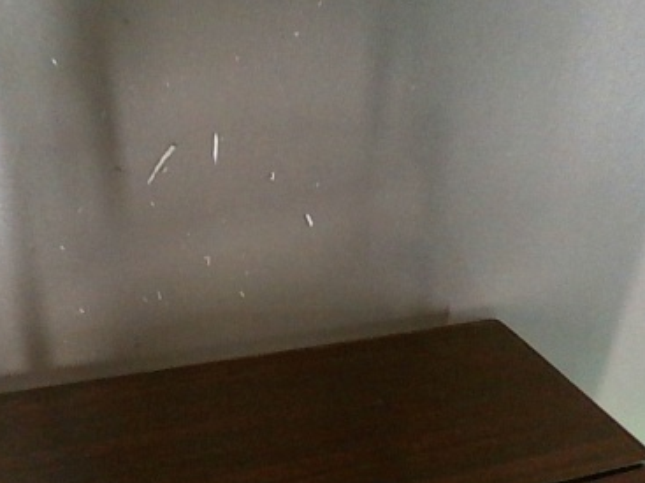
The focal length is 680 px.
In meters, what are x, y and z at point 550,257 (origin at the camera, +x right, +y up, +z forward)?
(0.111, -0.009, 0.343)

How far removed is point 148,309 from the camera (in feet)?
0.90

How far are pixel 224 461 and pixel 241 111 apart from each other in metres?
0.13

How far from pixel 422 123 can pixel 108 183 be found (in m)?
0.13

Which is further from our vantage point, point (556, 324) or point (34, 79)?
point (556, 324)

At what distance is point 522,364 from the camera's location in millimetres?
300

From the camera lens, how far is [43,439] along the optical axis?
0.759 ft

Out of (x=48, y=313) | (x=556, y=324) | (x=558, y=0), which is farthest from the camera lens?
(x=556, y=324)

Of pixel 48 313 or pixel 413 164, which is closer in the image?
pixel 48 313

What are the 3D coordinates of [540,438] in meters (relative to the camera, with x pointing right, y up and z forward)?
(0.080, -0.072, 0.250)

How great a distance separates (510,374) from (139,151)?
0.580ft

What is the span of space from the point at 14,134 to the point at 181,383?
4.49 inches

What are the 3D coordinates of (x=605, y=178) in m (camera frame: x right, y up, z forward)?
(0.131, 0.029, 0.334)

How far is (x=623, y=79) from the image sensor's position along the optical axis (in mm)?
314

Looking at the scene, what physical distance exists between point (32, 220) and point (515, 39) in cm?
20.2

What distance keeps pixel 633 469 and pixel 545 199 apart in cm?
13.3

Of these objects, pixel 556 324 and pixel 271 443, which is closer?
pixel 271 443

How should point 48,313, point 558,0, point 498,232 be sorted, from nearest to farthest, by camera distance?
point 48,313, point 558,0, point 498,232

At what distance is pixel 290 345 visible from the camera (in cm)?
30.9

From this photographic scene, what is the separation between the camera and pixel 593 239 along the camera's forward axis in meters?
0.35

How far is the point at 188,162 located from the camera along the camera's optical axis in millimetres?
258

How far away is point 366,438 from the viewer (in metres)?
0.24

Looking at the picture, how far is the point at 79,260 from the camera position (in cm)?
25.7
